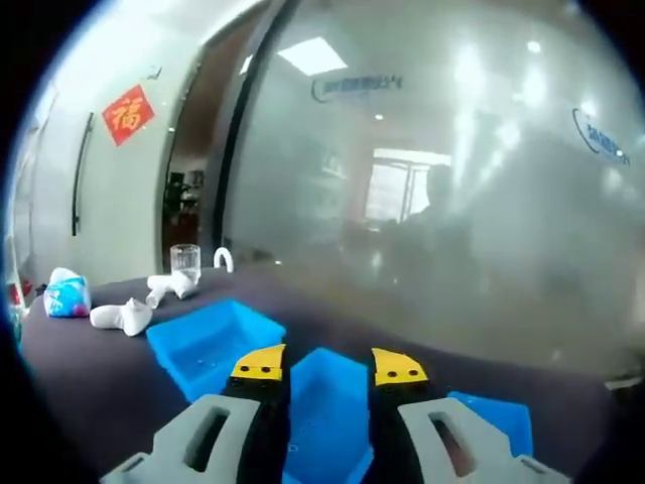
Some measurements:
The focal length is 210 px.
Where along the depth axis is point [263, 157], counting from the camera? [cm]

I'd estimate 53.7 cm.

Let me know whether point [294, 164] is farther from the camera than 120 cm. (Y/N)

N

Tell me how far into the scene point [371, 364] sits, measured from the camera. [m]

That's 0.092 m.

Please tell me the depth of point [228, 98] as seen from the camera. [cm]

It's about 54.0 cm away.

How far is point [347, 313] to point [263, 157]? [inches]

Estimated: 18.3 in.

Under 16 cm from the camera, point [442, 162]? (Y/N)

N

